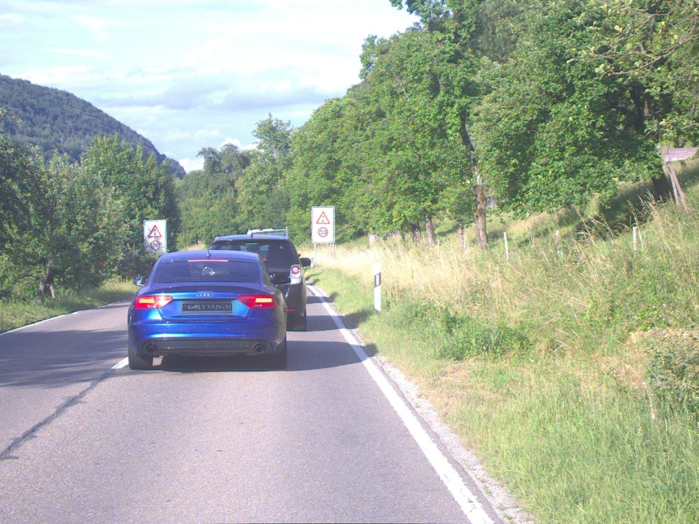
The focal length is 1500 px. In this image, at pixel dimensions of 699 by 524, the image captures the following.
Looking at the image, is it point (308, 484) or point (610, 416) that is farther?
point (610, 416)

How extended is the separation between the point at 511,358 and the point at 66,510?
10375mm

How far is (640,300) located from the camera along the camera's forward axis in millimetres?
18740

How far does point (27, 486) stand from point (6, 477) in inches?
14.3

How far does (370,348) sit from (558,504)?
12.5 metres

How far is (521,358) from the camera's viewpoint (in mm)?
18155

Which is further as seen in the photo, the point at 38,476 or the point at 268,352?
the point at 268,352

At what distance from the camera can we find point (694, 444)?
8683 mm

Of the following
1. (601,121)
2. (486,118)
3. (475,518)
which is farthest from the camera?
(486,118)

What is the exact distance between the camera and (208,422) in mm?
12446

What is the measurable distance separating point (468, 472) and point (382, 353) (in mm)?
10201

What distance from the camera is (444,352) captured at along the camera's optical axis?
1796 cm

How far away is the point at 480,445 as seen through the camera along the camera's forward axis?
11.0 meters

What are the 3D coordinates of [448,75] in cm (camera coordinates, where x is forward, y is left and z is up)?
(4328, -285, 534)

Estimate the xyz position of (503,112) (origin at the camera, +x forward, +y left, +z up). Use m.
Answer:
(38.17, -3.92, 3.78)

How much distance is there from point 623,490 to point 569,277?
47.4ft

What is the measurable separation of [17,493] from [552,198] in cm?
2956

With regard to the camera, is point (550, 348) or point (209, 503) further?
point (550, 348)

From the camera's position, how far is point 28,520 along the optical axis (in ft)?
26.6

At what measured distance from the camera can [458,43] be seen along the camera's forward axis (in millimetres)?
42941

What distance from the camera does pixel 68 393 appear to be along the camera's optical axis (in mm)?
14966

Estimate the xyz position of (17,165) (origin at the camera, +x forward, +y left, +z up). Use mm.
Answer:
(40347, 8984, 2597)

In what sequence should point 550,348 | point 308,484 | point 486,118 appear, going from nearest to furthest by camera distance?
point 308,484 → point 550,348 → point 486,118
